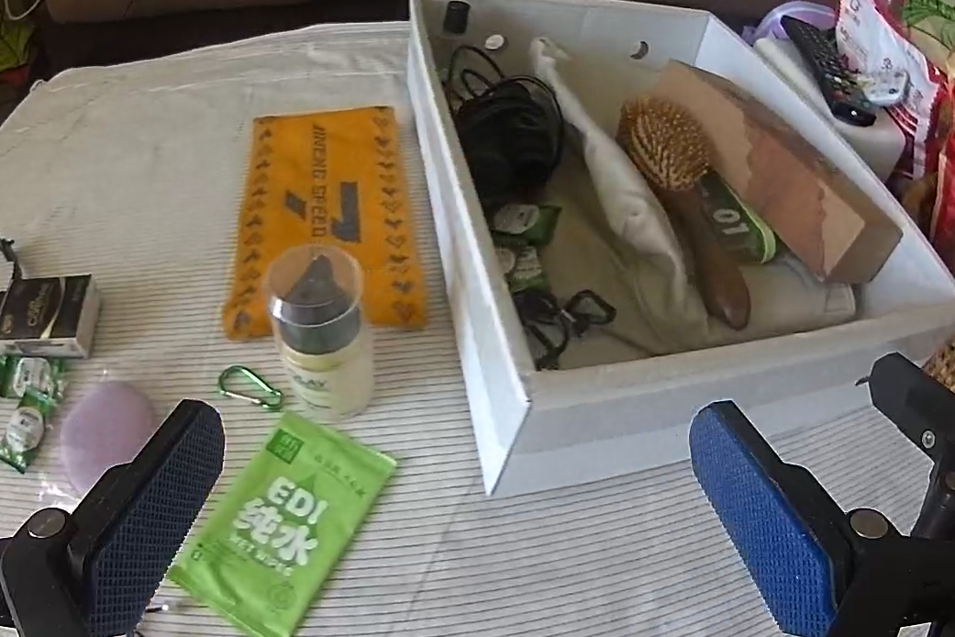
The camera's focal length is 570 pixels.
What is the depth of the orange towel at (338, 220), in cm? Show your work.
Real size ≈ 12.7 cm
Edges: (238, 227), (411, 216)
Size in the image = sqrt((411 - 238)^2 + (227 - 216)^2) = 173 px
Distance = focal length * real size / size in the image = 570 * 12.7 / 173 = 41.8 cm
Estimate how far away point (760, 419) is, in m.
0.261
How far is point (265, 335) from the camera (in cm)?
33.5
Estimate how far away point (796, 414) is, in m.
0.274
